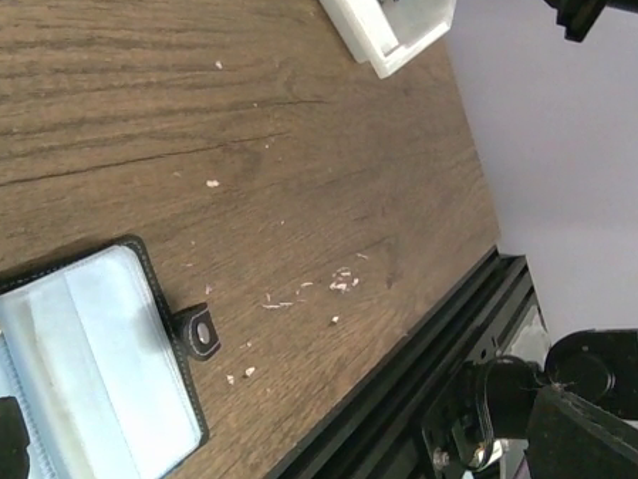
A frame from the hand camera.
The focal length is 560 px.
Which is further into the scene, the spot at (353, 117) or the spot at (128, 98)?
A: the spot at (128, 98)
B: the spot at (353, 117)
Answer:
B
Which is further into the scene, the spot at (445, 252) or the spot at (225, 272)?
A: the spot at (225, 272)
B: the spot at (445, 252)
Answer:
B
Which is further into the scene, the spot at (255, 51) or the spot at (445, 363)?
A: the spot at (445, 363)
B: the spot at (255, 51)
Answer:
A
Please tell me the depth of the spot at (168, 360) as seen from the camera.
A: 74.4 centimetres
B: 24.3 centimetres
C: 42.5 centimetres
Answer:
B
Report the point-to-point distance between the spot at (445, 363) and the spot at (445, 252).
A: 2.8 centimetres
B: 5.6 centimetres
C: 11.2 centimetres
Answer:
C
